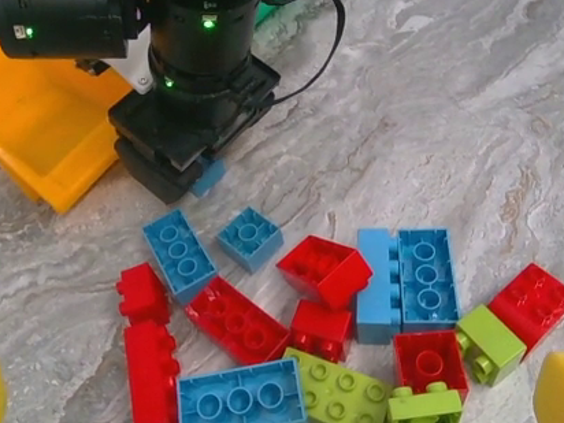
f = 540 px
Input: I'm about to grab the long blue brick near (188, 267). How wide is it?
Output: Probably around 3.3 cm.
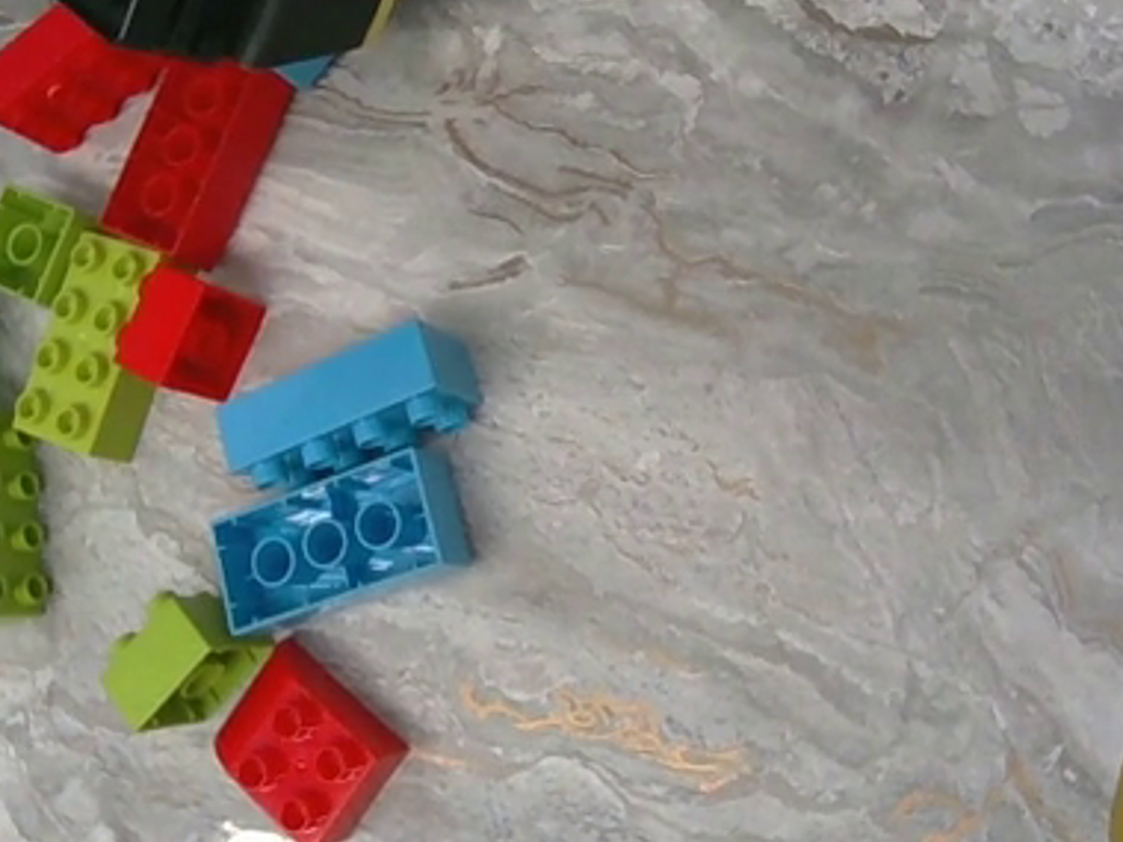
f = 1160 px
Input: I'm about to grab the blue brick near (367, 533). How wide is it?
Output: Probably around 3.2 cm.
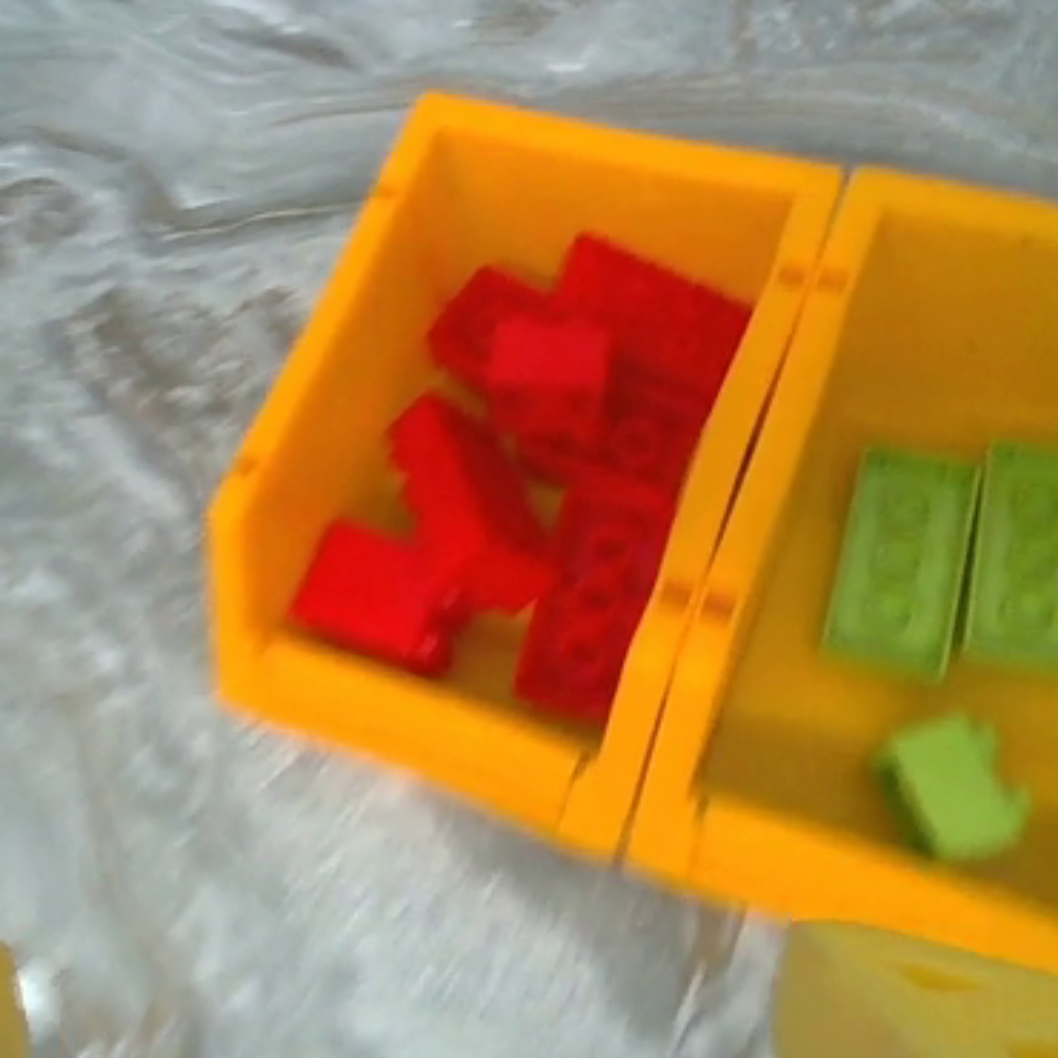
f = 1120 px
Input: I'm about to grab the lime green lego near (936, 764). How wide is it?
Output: Probably around 2.3 cm.
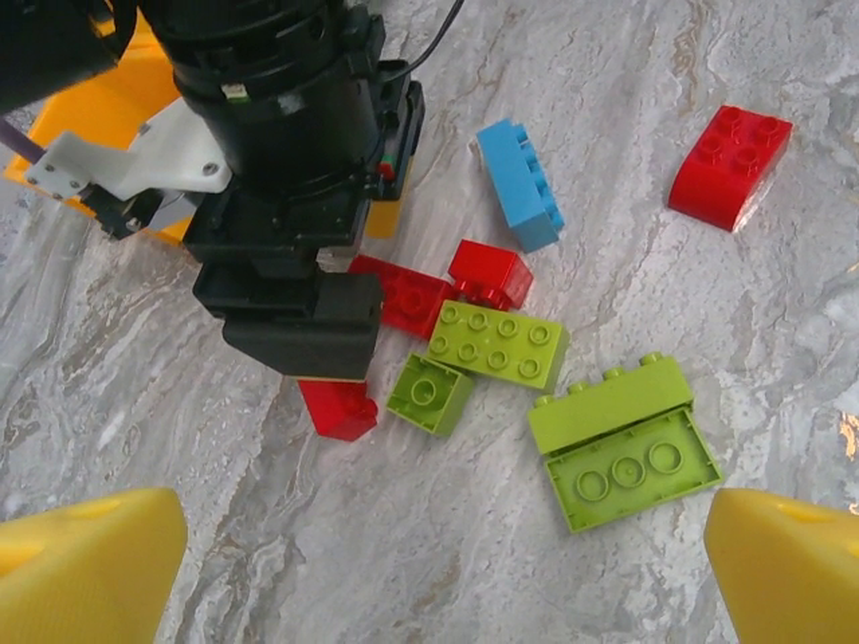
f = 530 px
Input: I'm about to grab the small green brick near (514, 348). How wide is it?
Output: Probably around 3.1 cm.
